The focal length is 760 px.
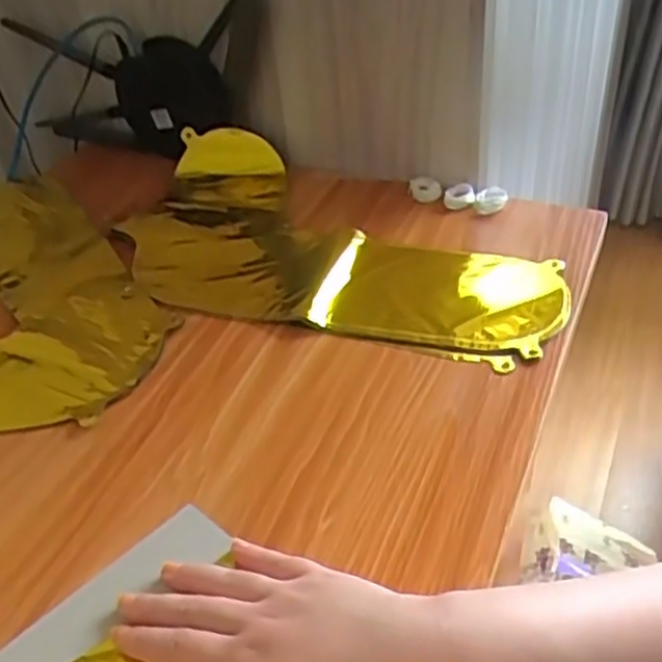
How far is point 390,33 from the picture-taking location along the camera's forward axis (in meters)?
0.691

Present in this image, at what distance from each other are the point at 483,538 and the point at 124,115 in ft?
1.897

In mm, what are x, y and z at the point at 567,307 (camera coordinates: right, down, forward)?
(174, -17, 554)

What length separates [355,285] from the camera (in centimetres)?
61.1

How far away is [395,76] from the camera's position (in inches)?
29.67

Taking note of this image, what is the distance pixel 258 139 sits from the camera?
0.736 metres

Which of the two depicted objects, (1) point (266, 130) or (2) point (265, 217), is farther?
(1) point (266, 130)

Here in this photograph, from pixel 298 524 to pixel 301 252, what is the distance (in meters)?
0.320

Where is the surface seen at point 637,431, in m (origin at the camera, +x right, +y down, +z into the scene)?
(0.579, 0.190, 1.406)

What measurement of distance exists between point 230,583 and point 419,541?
0.105m

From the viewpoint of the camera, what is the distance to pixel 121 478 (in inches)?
18.58

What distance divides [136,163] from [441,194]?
31.2cm

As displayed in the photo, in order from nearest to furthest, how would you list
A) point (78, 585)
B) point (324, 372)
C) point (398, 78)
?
point (78, 585) < point (324, 372) < point (398, 78)

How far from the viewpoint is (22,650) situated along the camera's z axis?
1.267 feet

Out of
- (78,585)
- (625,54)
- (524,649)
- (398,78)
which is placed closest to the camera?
(524,649)

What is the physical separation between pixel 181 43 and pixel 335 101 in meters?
0.150

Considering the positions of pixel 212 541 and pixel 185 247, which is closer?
pixel 212 541

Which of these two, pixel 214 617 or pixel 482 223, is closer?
pixel 214 617

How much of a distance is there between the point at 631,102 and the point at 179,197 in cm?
116.2

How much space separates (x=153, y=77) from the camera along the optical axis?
750 mm

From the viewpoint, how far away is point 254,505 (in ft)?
1.472

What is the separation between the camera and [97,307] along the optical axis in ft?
1.965

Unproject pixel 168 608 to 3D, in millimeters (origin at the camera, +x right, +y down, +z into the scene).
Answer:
(-82, 140, 379)
